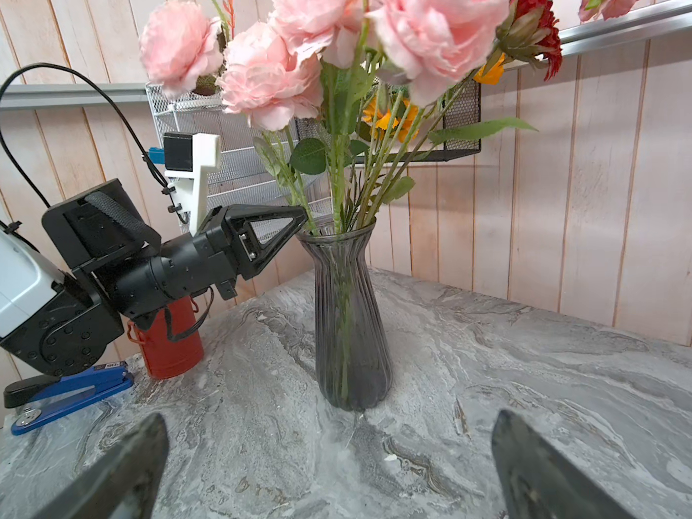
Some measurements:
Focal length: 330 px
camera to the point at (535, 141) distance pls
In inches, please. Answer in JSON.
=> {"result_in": 20.7}
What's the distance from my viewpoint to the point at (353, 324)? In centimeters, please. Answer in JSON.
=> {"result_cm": 39.2}
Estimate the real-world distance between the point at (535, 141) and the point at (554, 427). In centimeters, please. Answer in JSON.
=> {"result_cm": 38.0}
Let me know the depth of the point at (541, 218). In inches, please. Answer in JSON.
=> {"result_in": 21.6}
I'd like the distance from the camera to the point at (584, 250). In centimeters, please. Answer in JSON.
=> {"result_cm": 51.8}
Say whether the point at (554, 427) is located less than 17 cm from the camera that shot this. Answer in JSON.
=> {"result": false}
